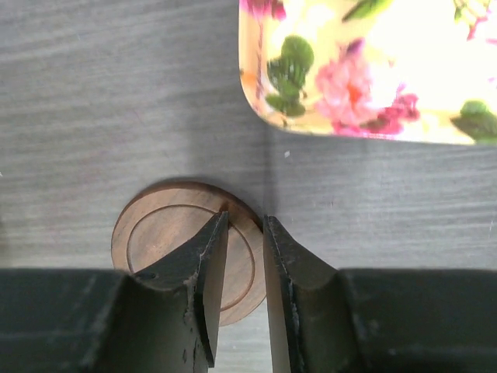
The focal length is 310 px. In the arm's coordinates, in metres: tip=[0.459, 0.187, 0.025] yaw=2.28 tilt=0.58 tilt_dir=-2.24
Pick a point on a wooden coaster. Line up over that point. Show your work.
Wooden coaster: at (166, 214)
Going straight down, the gripper lands at: (244, 222)
Offset right in the image ≈ -0.039 m
Offset up in the image ≈ 0.002 m
Image right, in the arm's axes = (cos(yaw), sin(yaw)) = (cos(2.28), sin(2.28)) = (-0.651, 0.759)
Image up, in the arm's axes = (-sin(yaw), cos(yaw)) = (-0.759, -0.651)
Move = offset right × image right + offset up × image up = -0.039 × (-0.651, 0.759) + 0.002 × (-0.759, -0.651) = (0.024, -0.031) m
New position = tip + move = (0.459, 0.187) + (0.024, -0.031) = (0.483, 0.156) m
Distance to move = √(0.024² + (-0.031)²) = 0.039 m
Lined up before the move (within 0.02 m)? 0.039 ≥ 0.02, so no
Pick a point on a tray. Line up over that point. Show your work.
Tray: at (380, 69)
Going straight down, the gripper lands at: (244, 222)
Offset right in the image ≈ 0.056 m
Offset up in the image ≈ 0.071 m
Image right, in the arm's axes = (cos(yaw), sin(yaw)) = (cos(2.28), sin(2.28)) = (-0.651, 0.759)
Image up, in the arm's axes = (-sin(yaw), cos(yaw)) = (-0.759, -0.651)
Move = offset right × image right + offset up × image up = 0.056 × (-0.651, 0.759) + 0.071 × (-0.759, -0.651) = (-0.090, -0.004) m
New position = tip + move = (0.459, 0.187) + (-0.090, -0.004) = (0.369, 0.183) m
Distance to move = √((-0.090)² + (-0.004)²) = 0.090 m
Lined up before the move (within 0.02 m)? 0.090 ≥ 0.02, so no
